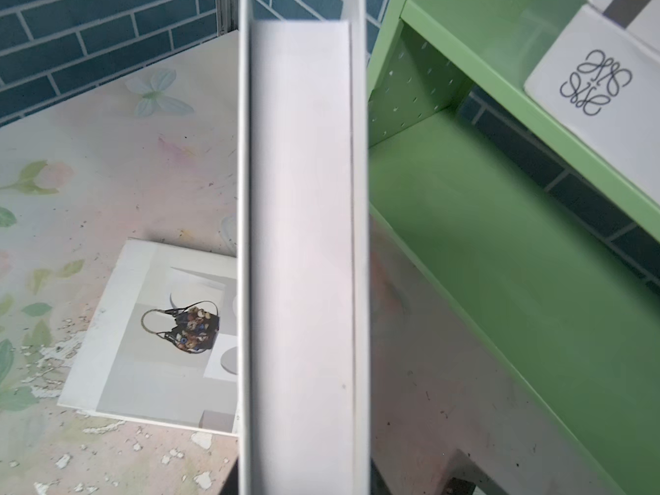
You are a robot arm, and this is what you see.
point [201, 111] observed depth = 53.1 centimetres
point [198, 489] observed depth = 29.0 centimetres
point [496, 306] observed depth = 32.1 centimetres
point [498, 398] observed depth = 41.2 centimetres
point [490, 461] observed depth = 37.2 centimetres
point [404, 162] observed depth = 38.7 centimetres
